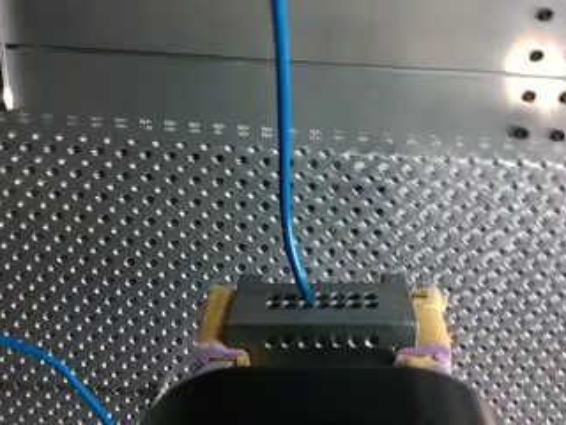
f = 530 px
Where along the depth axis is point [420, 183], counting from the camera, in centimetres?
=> Roughly 44 cm.
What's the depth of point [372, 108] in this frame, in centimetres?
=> Roughly 43 cm.
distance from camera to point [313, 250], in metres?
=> Roughly 0.47 m.
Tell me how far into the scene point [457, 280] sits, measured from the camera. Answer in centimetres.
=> Roughly 47 cm.
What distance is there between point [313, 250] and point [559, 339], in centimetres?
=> Roughly 25 cm.
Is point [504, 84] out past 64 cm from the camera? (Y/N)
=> N.
